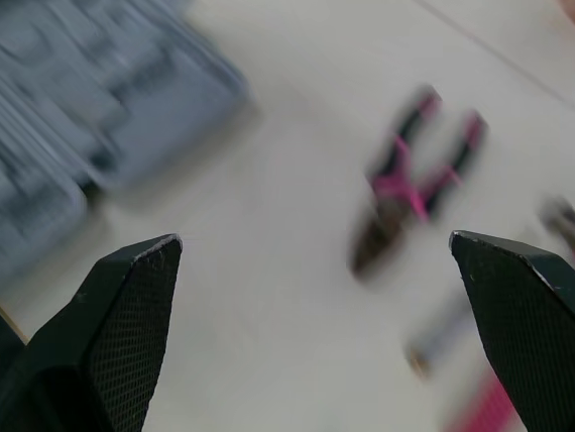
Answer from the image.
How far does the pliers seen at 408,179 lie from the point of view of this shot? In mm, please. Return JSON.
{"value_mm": 261}
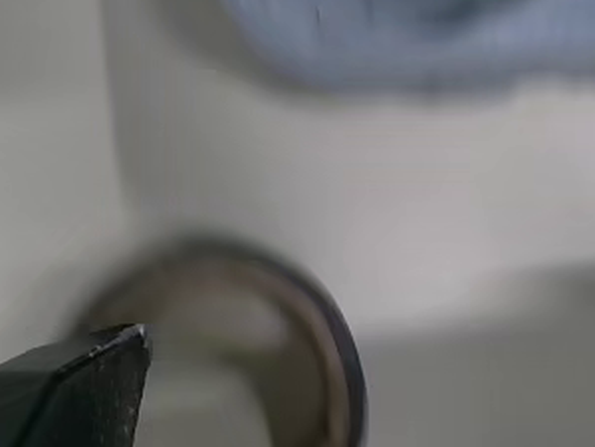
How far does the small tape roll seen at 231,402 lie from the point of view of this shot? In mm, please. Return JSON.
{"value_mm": 102}
